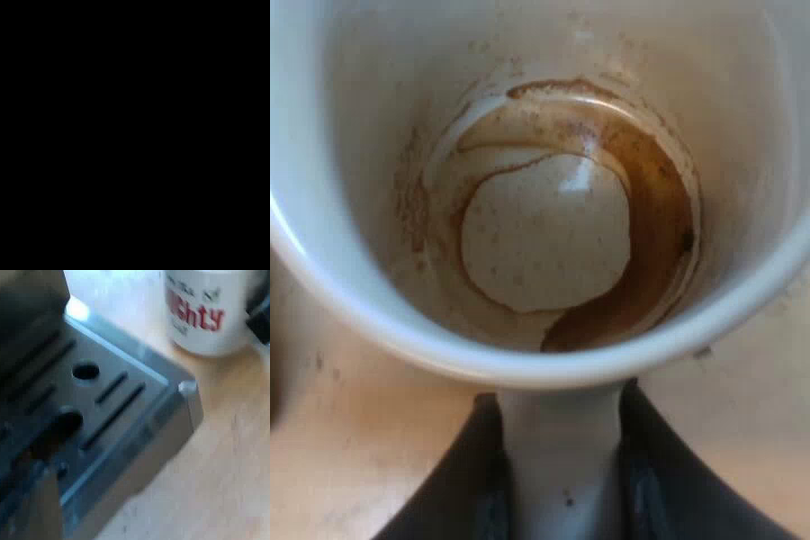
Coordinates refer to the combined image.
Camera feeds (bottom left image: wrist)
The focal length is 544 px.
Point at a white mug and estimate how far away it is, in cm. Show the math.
Position in the image: (210, 277)
Edge pixels: (163, 279), (261, 281)
Span in pixels = sqrt((261 - 163)^2 + (281 - 279)^2) = 98 px
Actual span ≈ 7.4 cm
Distance from the camera = focal length * actual span / span in pixels = 544 * 7.4 / 98 = 41.1 cm
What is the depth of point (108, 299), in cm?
50.9
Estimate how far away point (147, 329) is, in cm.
49.1
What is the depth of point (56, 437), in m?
0.353
